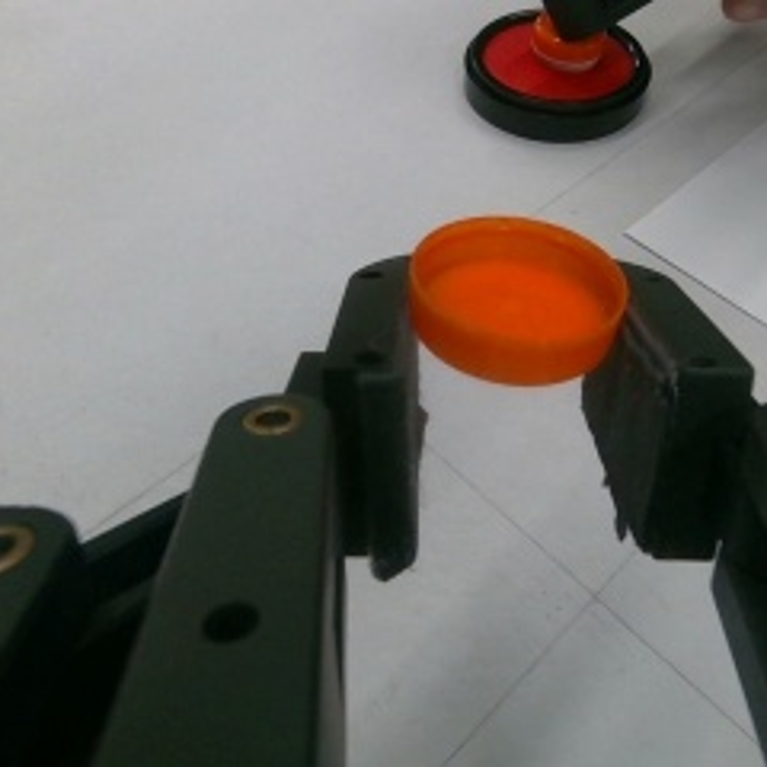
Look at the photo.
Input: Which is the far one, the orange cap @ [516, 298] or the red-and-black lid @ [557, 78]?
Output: the red-and-black lid
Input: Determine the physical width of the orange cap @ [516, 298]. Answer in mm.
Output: 32 mm
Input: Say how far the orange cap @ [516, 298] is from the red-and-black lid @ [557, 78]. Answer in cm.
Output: 17.2 cm
